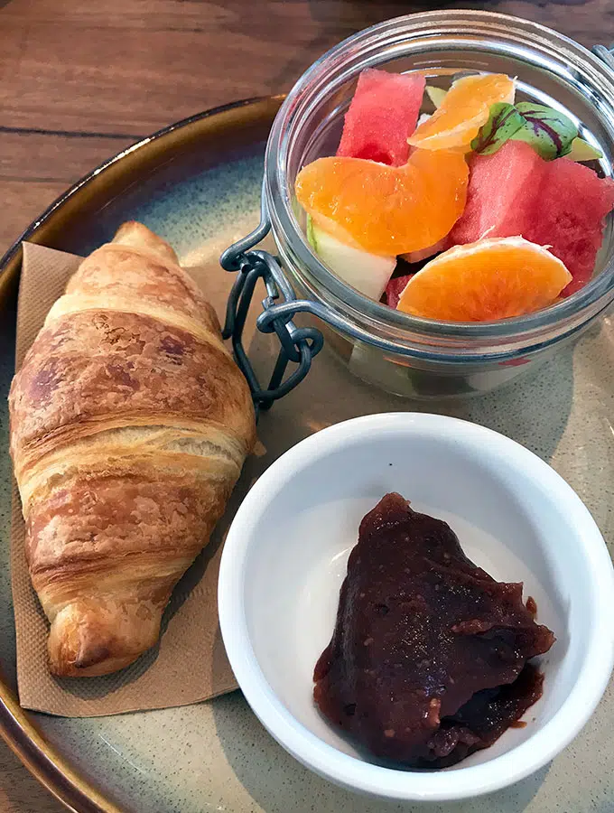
Prompt: the depth at pixel 181,336, in centimeters?
Response: 32.9 cm

Prompt: What is the distance between the camera and the brown jam dollop at 424,645, in centimeters?
Response: 28.7 cm

Prompt: Checking: how far is the brown paper napkin at 191,597 from my camera right now, in centimeters?
Response: 33.1 cm

Prompt: Please report the distance between the lens and the apple slice at 351,262. Measure in centimeters.
Response: 31.4 cm

Prompt: Depth estimate for the orange segment at 486,282, please. Measure in centimeters.
Response: 30.0 cm

Prompt: How much more remote from the camera is pixel 581,468 than pixel 425,659, in centimeters?
Response: 6.6 cm

Prompt: Say the depth of the croissant at 125,450. Measure in centimeters.
Response: 31.3 cm

